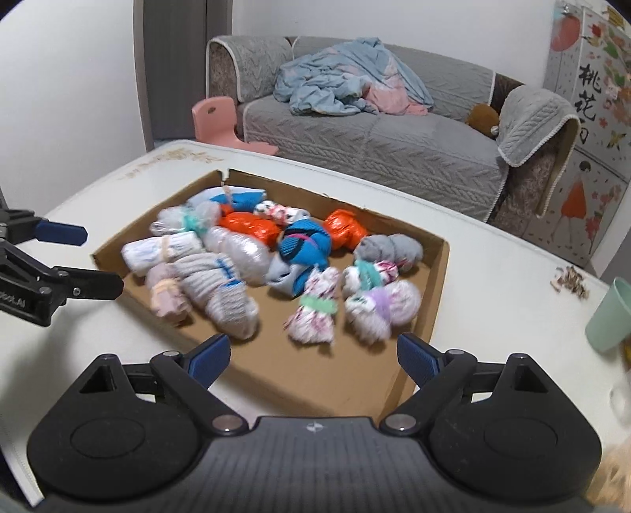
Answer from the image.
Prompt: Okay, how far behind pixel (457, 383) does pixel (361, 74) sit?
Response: Depth difference is 101.4 centimetres.

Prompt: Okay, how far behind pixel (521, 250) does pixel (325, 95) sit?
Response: Depth difference is 66.6 centimetres.

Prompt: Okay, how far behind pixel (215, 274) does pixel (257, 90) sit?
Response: Depth difference is 95.6 centimetres.

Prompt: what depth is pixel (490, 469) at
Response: Looks like 3.4 centimetres.

